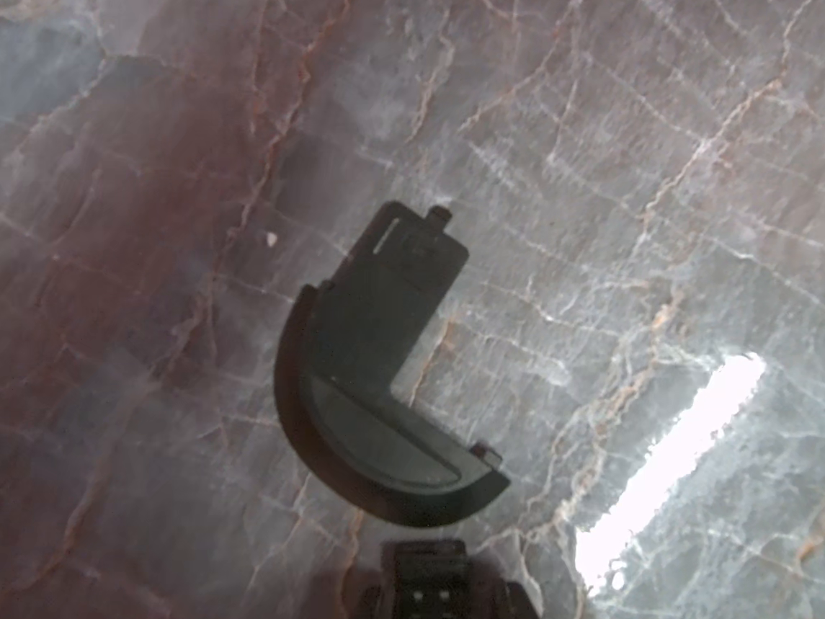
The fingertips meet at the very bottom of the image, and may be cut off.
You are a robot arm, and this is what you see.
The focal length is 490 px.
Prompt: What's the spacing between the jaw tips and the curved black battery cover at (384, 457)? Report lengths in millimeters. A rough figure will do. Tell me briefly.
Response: 31 millimeters, roughly.

